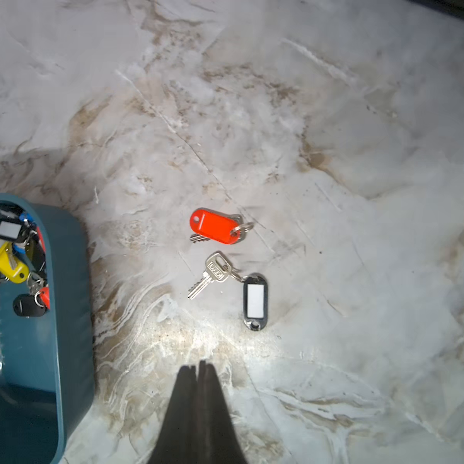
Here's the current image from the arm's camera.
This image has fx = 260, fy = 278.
- Work out how far left or right the black-tagged key near x=256, y=285 is from the claw. No need to be exact. Tell me briefly.
- 51 mm to the right, roughly.
- What's the distance from the claw tips to the red-tagged key near x=215, y=226? No need to be exact. Tell me briefly.
- About 157 mm.
- How much more forward travel do the fingers need to be level with the black-tagged key near x=256, y=285? No need to be exact. Answer in a sentence.
- It's 130 mm.
